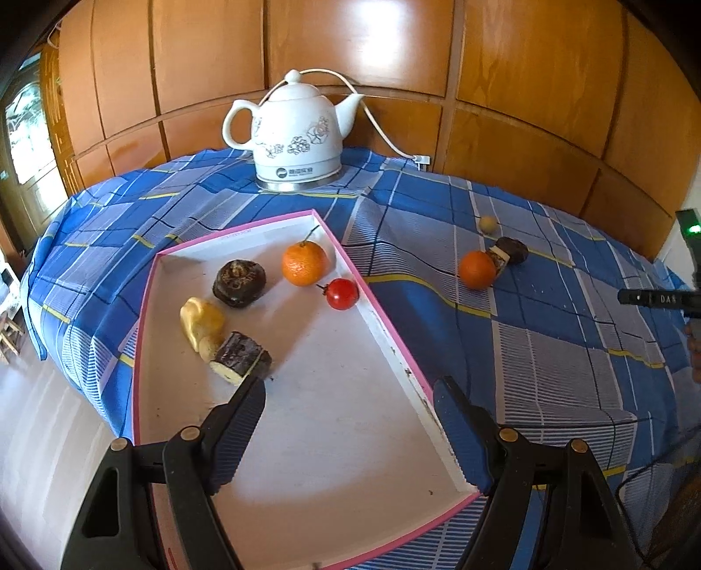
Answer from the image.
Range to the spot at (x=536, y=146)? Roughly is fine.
Depth: 38cm.
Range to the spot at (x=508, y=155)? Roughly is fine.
Depth: 42cm.
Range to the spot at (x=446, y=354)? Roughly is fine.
Depth: 18cm.
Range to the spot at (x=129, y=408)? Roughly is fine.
Depth: 16cm.
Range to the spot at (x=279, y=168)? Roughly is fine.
Depth: 36cm.
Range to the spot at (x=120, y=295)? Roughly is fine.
Depth: 20cm.
